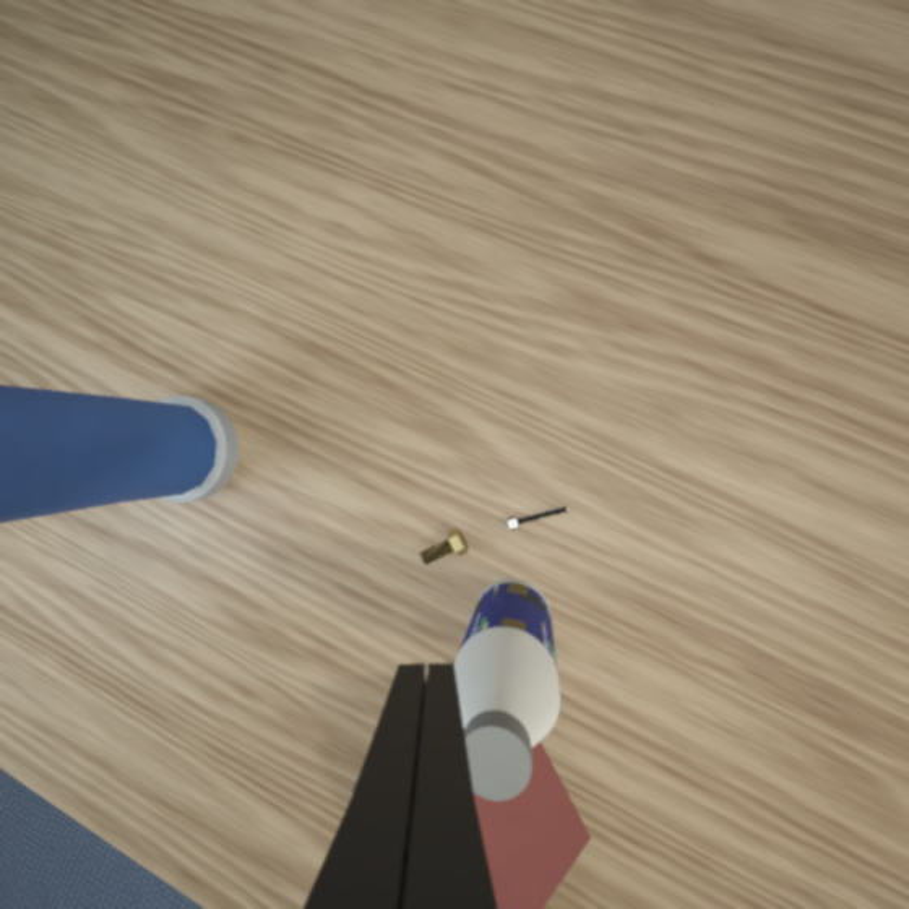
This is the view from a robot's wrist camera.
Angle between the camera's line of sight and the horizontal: 81°
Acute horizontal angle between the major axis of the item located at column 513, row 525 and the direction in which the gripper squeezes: 15°
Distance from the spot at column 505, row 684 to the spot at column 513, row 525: 156 mm
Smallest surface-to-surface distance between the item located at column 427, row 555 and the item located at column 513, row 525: 36 mm
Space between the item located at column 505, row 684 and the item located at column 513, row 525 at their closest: 37 mm
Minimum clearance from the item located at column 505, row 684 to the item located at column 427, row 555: 31 mm
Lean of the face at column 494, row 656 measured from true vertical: 23°
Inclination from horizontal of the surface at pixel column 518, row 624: 90°
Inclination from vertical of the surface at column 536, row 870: 45°
